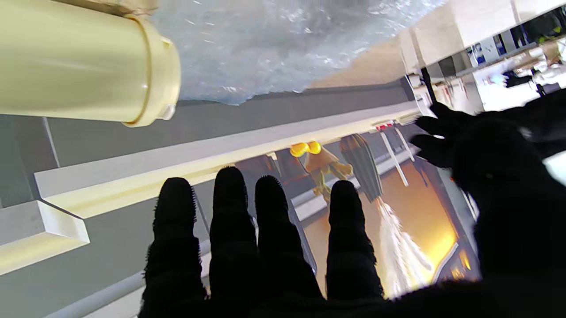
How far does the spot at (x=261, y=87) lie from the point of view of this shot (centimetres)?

approx. 49.0 cm

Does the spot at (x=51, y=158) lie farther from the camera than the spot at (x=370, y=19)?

no

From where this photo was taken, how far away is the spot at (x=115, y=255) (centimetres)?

approx. 30.0 cm

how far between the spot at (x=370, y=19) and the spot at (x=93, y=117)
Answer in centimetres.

approx. 35.5 cm

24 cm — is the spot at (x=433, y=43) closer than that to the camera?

no

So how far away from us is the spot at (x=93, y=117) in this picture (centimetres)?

approx. 18.0 cm

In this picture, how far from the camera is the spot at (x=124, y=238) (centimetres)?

approx. 31.1 cm

